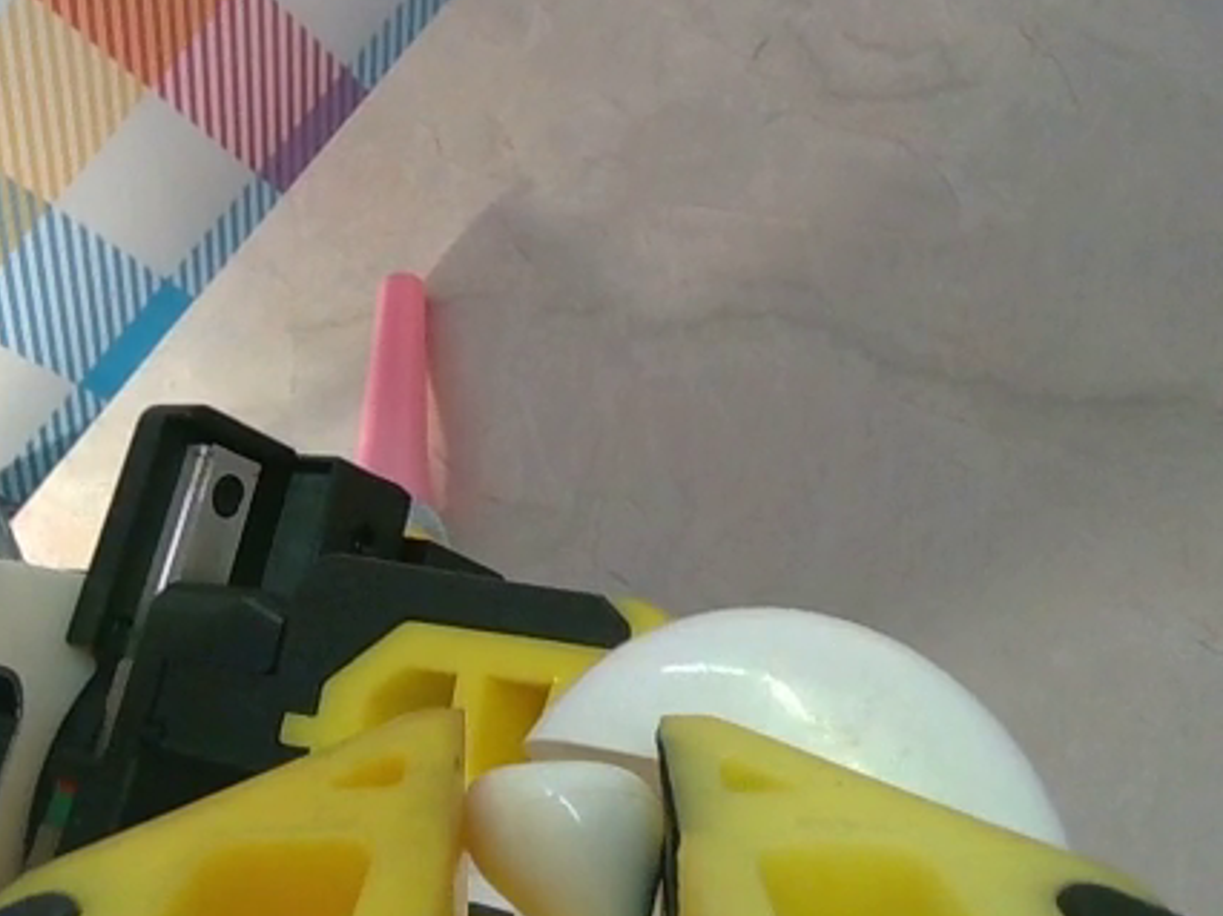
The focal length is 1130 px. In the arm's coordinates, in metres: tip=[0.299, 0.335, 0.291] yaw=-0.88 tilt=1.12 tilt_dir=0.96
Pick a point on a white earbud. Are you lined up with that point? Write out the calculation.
White earbud: pixel (564, 834)
Where the gripper would land if lowered straight down: (593, 786)
Error right in the image ≈ 0.006 m (as if seen from straight overhead; perspective puts the point's pixel left of the landing spot)
Error up in the image ≈ -0.007 m
Image right, in the arm's axes = (cos(yaw), sin(yaw)) = (cos(-0.88), sin(-0.88)) = (0.637, -0.771)
Image up, in the arm's axes = (-sin(yaw), cos(yaw)) = (0.771, 0.637)
Move = error right · image right + error up · image up = 0.006 · (0.637, -0.771) + (-0.007) · (0.771, 0.637) = (-0.002, -0.009) m
Target = tip + move = (0.299, 0.335) + (-0.002, -0.009) = (0.297, 0.326) m
Length of the move = √((-0.002)² + (-0.009)²) = 0.009 m
Lined up (within 0.02 m)? 0.009 < 0.02, so yes
